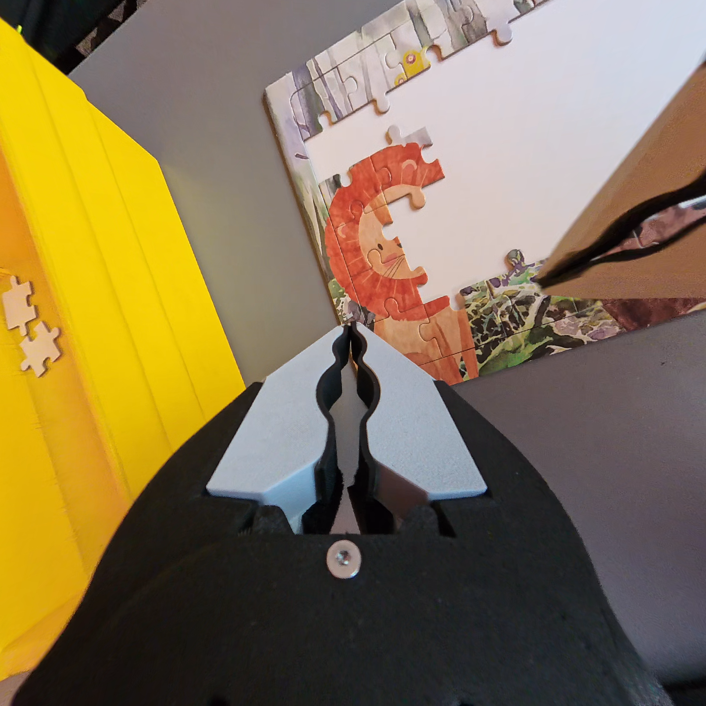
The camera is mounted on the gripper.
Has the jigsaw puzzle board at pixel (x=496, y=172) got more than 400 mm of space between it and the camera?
Nope
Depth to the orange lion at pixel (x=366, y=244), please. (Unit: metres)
0.178 m
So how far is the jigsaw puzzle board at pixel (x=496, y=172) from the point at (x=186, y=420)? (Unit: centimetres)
19.9 cm
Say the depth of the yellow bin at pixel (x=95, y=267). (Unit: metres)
0.117 m
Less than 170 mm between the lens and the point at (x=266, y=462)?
Yep
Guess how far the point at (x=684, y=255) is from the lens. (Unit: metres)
0.078 m
